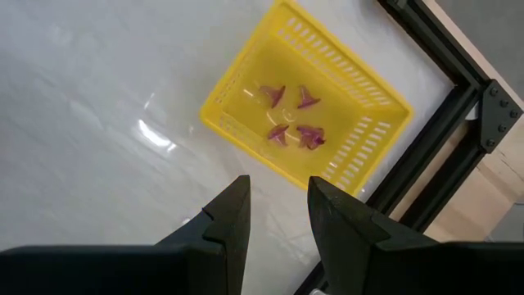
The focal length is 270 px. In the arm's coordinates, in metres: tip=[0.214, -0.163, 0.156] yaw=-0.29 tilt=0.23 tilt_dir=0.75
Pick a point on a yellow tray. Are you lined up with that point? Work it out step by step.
Yellow tray: pixel (293, 56)
Spot straight below the gripper: (256, 148)
Gap right in the picture ≈ 0.041 m
Gap up in the picture ≈ 0.081 m
Picture right, in the arm's axes = (cos(yaw), sin(yaw)) = (cos(-0.29), sin(-0.29)) = (0.958, -0.286)
Picture up, in the arm's axes = (-sin(yaw), cos(yaw)) = (0.286, 0.958)
Move = gap right * picture right + gap up * picture up = 0.041 * (0.958, -0.286) + 0.081 * (0.286, 0.958) = (0.062, 0.066) m
New position = tip + move = (0.214, -0.163) + (0.062, 0.066) = (0.276, -0.097) m
Distance to move = sqrt(0.062^2 + 0.066^2) = 0.091 m
Lined up (within 0.02 m)? 0.091 >= 0.02, so no
